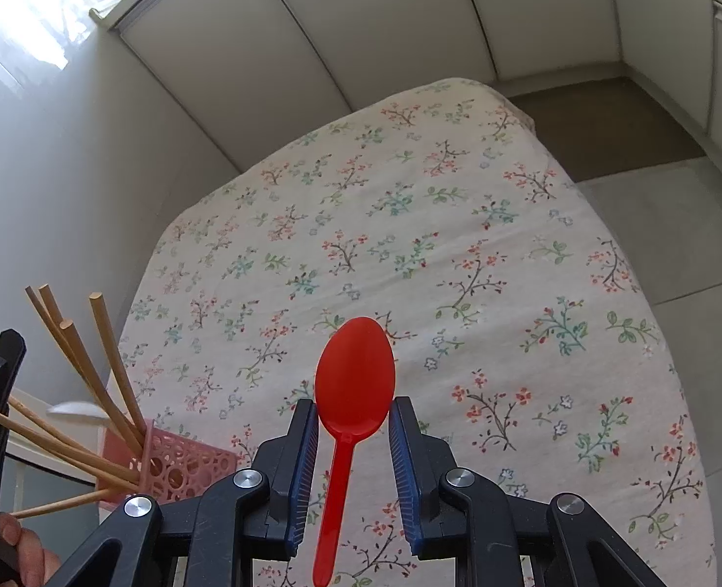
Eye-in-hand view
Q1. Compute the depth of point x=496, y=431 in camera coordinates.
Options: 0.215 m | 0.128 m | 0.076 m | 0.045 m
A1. 0.215 m

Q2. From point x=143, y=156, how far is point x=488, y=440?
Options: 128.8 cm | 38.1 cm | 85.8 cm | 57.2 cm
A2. 85.8 cm

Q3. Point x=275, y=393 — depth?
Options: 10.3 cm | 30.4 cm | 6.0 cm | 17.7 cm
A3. 30.4 cm

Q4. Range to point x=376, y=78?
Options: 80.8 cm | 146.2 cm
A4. 80.8 cm

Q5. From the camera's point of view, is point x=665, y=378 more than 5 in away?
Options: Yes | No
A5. Yes

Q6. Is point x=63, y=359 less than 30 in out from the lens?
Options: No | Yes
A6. Yes

